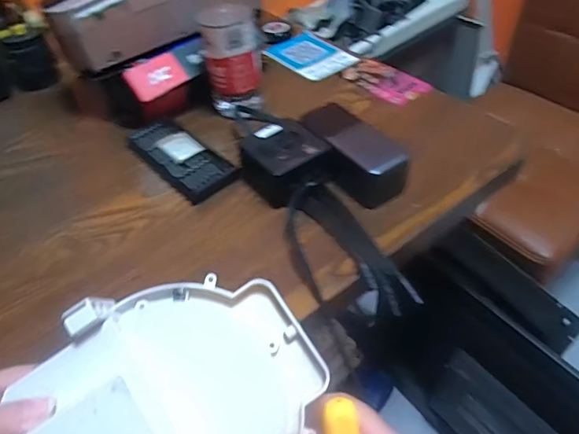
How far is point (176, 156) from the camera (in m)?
0.54
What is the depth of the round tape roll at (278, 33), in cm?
75.5
